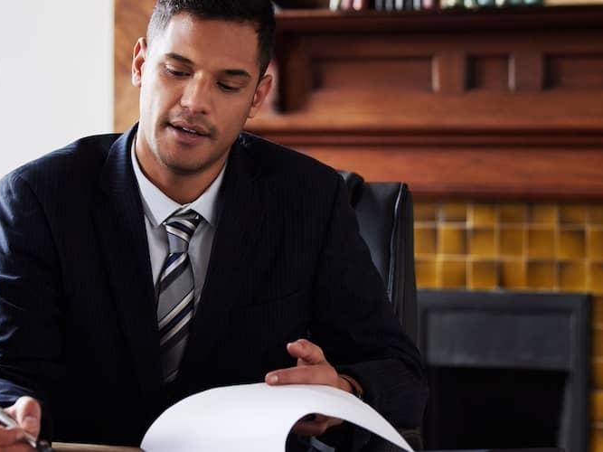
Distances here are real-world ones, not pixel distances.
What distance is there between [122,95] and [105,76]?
84 millimetres

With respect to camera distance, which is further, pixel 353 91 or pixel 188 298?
pixel 353 91

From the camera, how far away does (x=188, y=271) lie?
4.49ft

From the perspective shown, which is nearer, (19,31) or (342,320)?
(342,320)

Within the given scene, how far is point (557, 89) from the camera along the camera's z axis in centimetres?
274

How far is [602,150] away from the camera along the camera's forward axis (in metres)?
2.76

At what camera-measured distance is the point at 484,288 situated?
9.34ft

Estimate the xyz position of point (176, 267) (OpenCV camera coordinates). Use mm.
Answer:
(-156, 51, 1361)

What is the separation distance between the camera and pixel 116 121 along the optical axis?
296cm

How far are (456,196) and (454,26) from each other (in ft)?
1.42

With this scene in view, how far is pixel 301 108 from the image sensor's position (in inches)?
112

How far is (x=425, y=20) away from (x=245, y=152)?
1.35 meters

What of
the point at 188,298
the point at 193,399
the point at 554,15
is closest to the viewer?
the point at 193,399

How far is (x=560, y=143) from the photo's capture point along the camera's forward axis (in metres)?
2.76

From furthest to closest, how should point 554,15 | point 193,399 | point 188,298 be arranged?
1. point 554,15
2. point 188,298
3. point 193,399

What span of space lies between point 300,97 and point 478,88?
0.46 m

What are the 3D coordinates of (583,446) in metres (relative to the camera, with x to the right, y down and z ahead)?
(0.71, 0.56, 2.81)

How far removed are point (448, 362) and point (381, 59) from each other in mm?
802

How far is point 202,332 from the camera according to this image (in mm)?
1325

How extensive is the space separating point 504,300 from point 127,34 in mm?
1228

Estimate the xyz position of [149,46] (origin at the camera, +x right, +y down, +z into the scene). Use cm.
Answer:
(-20, -24, 143)

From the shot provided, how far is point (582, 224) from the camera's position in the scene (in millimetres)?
2818

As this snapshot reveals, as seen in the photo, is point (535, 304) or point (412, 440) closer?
point (412, 440)
